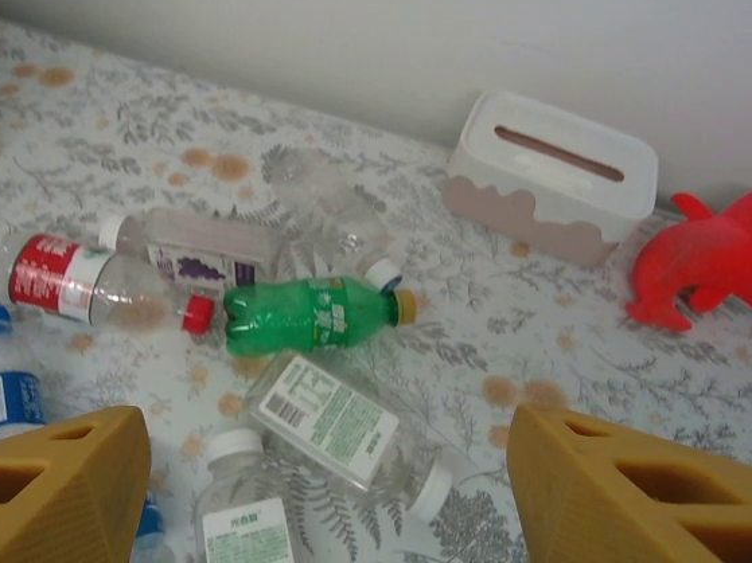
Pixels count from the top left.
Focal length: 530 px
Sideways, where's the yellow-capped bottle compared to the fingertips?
1.2 centimeters to the left
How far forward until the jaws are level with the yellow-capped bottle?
28.1 centimeters
